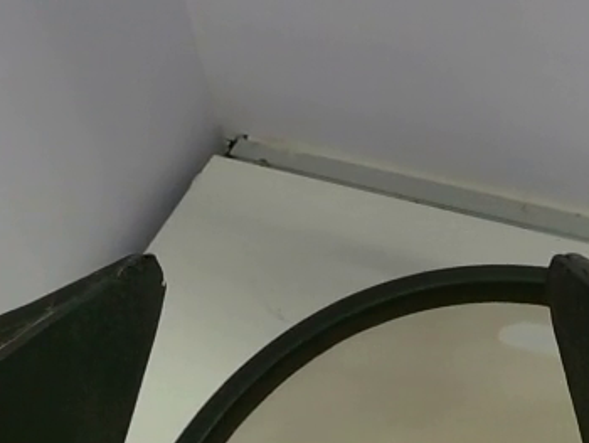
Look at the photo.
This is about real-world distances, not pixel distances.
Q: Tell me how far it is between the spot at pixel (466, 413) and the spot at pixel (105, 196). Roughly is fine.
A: 37 centimetres
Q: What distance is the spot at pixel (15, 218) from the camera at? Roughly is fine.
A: 44 centimetres
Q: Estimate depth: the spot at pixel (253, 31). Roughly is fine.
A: 53 centimetres
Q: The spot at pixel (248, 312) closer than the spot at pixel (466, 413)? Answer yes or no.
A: no
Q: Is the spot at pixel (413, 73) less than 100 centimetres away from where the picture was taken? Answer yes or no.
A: yes
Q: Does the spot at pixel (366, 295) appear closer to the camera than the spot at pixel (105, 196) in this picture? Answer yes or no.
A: yes
